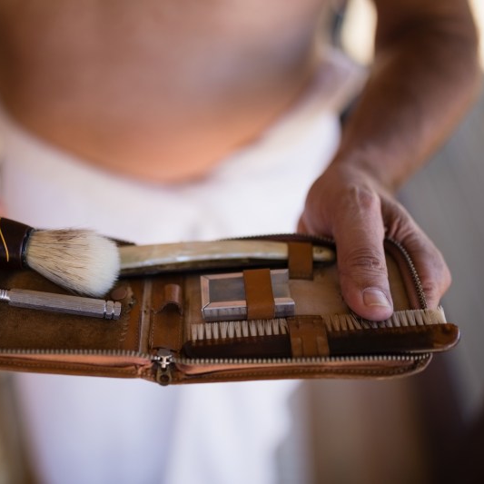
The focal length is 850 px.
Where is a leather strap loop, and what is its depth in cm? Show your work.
Pixel: (259, 294)
Endpoints: (255, 269), (262, 319)
Size in the image = √((262 - 255)² + (319 - 269)²) = 50 px
Real size ≈ 2.8 cm
Distance from the camera = focal length × real size / size in the image = 850 × 2.8 / 50 = 47.6 cm
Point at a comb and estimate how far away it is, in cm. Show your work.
Pixel: (333, 330)
Endpoints: (183, 346), (456, 330)
Size in the image = √((456 - 183)² + (346 - 330)²) = 273 px
Real size ≈ 14.7 cm
Distance from the camera = focal length × real size / size in the image = 850 × 14.7 / 273 = 45.8 cm
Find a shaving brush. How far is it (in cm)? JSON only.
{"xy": [31, 249], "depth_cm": 49.4}
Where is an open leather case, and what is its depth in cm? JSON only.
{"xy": [181, 321], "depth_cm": 49.0}
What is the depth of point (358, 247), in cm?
49.0
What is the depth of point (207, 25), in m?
0.655
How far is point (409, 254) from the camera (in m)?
0.514
